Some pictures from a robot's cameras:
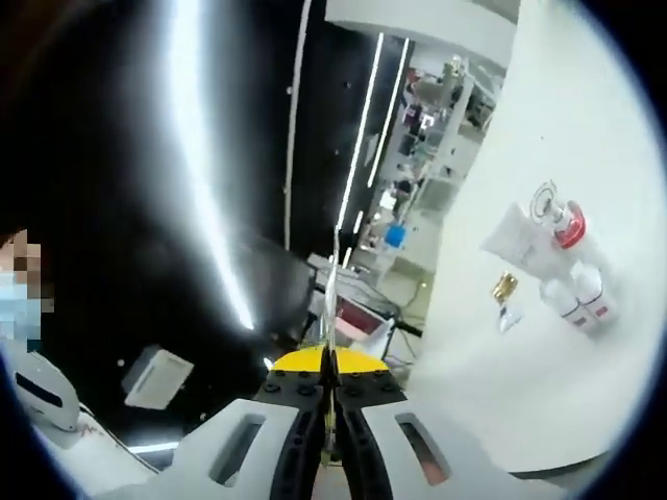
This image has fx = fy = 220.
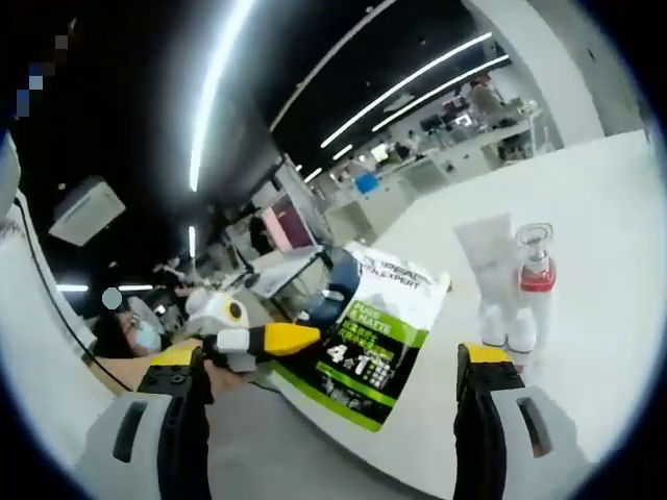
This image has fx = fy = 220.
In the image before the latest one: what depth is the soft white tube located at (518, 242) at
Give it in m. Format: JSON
{"value_m": 0.15}
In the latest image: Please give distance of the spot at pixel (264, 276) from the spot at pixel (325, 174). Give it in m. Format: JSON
{"value_m": 4.61}
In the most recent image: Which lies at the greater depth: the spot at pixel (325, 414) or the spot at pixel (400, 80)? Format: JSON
{"value": "spot at pixel (400, 80)"}
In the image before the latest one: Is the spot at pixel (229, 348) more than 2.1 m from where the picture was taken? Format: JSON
{"value": true}
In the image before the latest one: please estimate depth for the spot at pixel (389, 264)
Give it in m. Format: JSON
{"value_m": 3.37}
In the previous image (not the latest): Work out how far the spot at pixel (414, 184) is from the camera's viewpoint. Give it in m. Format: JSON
{"value_m": 4.60}
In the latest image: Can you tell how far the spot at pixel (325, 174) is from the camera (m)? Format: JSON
{"value_m": 5.07}
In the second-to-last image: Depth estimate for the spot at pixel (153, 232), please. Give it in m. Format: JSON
{"value_m": 1.65}
